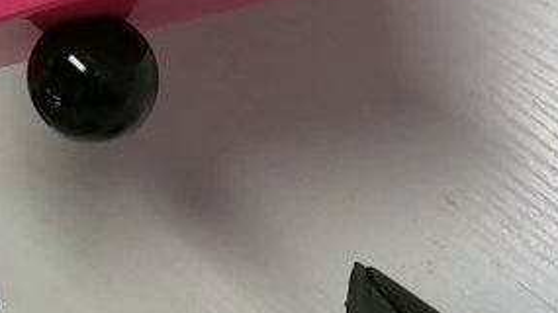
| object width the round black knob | 29 millimeters |
